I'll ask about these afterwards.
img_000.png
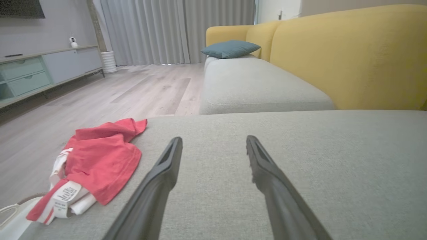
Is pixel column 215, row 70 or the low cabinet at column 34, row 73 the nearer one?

pixel column 215, row 70

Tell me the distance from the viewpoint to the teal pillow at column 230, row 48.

~1.64 meters

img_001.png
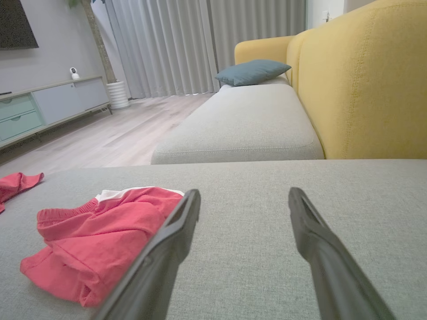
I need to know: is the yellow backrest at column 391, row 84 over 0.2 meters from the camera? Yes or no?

yes

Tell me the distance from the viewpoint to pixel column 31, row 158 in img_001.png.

~2.01 meters

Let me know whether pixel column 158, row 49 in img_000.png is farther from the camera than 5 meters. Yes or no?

no

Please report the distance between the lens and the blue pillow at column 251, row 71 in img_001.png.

~1.69 meters

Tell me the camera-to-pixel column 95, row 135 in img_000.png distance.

~0.30 meters

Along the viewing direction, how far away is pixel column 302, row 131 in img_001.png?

~0.69 meters

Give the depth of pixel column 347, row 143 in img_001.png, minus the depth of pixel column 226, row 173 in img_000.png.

0.26 meters

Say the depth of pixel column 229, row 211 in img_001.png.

~0.32 meters

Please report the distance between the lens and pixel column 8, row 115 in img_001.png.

~2.06 meters

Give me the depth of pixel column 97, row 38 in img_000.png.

~2.78 meters

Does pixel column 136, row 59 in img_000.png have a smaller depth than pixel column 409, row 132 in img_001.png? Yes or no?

no

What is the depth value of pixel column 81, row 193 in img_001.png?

~0.47 meters

